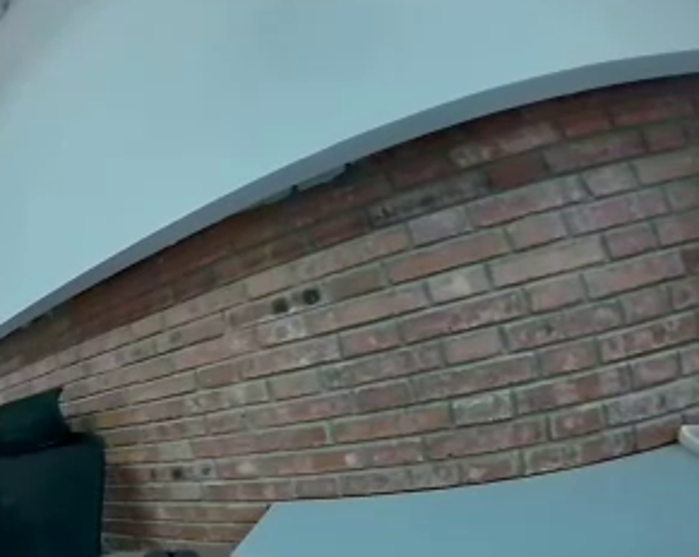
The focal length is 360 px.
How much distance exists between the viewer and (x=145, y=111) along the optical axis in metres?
0.77

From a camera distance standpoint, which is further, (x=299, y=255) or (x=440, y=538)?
(x=299, y=255)

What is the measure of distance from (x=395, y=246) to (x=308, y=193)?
21.3cm

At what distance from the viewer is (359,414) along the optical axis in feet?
2.44

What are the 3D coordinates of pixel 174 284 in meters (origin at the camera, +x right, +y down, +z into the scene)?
(-0.425, 0.000, 0.846)

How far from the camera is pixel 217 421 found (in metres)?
0.78

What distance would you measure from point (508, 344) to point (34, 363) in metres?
1.37

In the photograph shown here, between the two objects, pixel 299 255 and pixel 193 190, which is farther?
pixel 299 255

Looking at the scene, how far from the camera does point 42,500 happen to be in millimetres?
604

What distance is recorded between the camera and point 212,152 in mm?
723

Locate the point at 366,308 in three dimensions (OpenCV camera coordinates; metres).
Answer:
(0.034, 0.059, 0.773)

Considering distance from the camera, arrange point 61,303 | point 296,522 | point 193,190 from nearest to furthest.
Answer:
point 296,522
point 193,190
point 61,303

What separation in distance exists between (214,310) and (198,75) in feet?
1.77

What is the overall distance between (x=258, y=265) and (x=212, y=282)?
0.397 feet

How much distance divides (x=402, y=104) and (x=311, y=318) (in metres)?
0.44

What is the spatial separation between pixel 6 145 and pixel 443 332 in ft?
4.59

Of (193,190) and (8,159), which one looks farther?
(8,159)

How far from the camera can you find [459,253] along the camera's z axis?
2.503 feet

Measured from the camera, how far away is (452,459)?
707mm

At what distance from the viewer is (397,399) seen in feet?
2.42

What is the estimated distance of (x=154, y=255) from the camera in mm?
865

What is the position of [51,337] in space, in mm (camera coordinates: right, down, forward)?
(-941, 147, 896)

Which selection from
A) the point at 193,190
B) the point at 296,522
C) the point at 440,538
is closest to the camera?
the point at 440,538
